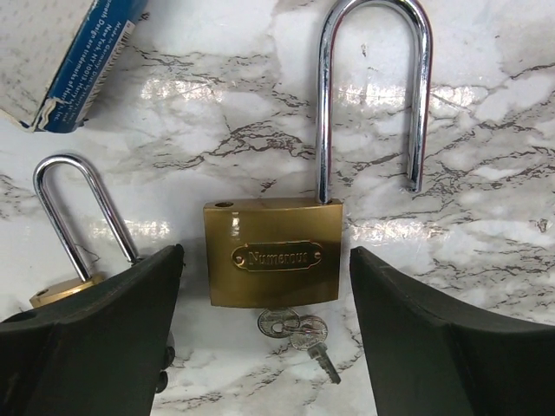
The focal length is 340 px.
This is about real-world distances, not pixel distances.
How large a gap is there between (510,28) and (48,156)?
194 millimetres

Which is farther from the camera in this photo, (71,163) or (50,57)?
(71,163)

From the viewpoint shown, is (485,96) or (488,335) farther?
(485,96)

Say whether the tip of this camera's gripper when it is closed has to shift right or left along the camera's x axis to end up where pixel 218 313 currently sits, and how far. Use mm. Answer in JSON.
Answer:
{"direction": "left", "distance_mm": 23}

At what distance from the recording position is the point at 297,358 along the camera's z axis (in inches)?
6.86

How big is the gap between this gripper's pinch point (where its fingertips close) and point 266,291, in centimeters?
1.6

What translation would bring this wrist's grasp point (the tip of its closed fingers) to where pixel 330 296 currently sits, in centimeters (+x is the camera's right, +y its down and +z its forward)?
(2.9, 1.9, 0.1)

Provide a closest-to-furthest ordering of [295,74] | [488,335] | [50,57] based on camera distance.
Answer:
[488,335] < [50,57] < [295,74]

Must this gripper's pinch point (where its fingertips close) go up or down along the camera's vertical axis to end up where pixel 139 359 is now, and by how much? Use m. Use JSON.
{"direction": "down", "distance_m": 0.027}

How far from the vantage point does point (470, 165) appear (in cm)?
15.0

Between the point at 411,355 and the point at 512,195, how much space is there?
0.114 m

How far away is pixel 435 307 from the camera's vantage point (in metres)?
0.082

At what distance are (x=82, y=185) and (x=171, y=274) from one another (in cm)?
5.5

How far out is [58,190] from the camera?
0.143m

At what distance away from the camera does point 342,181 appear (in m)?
0.149

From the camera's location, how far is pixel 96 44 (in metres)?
0.103

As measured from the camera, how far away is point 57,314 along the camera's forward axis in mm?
77

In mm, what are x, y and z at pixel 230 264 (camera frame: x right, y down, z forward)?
(-21, 22, 141)

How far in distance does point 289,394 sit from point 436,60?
176 millimetres

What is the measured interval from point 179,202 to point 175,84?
1.91 inches

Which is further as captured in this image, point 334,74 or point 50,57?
point 334,74

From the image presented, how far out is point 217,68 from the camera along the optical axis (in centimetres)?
13.3

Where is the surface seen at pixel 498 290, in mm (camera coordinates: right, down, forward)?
(110, 40, 169)

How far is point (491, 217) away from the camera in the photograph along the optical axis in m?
0.157

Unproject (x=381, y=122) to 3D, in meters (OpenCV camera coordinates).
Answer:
(0.043, -0.038, 0.142)

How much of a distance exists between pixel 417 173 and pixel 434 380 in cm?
9.6

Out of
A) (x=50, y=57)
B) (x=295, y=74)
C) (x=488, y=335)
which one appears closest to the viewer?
(x=488, y=335)
